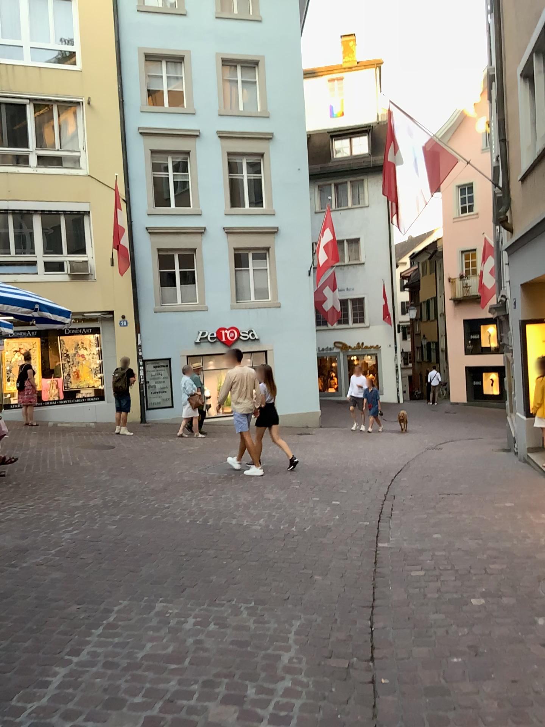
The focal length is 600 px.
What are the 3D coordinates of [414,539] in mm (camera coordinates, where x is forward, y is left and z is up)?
(4754, -1128, -1450)

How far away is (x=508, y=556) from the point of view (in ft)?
13.9

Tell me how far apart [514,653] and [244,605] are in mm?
1456

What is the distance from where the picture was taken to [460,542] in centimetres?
462

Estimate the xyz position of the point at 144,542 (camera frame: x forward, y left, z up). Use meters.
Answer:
(4.63, 0.97, -1.43)

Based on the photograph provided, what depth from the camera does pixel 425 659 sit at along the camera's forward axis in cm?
285

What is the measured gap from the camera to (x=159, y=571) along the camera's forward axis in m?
4.03

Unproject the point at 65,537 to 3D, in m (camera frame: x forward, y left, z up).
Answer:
(4.73, 1.62, -1.42)

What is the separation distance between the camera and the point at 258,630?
10.4 ft

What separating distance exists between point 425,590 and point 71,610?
209 centimetres

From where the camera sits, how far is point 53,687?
2590 mm

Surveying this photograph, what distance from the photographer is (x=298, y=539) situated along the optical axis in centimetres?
481

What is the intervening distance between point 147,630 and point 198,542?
1.54 meters

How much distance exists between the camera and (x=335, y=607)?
3.49m

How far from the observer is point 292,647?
2.98 metres
